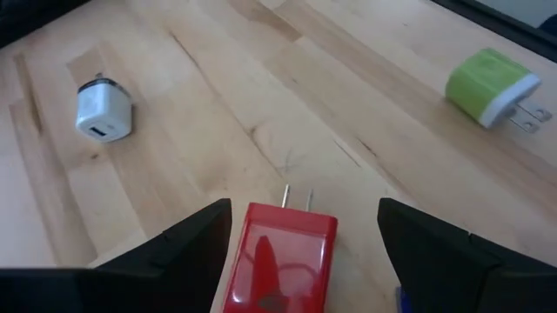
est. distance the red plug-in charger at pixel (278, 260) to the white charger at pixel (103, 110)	15.5 centimeters
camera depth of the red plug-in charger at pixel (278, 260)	12.7 centimeters
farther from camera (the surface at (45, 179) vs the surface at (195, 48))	the surface at (195, 48)
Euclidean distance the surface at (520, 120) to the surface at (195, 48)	24.3 centimeters
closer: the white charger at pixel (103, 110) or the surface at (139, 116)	the white charger at pixel (103, 110)
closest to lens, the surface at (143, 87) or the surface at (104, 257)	the surface at (104, 257)
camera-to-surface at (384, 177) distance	16.5 centimeters
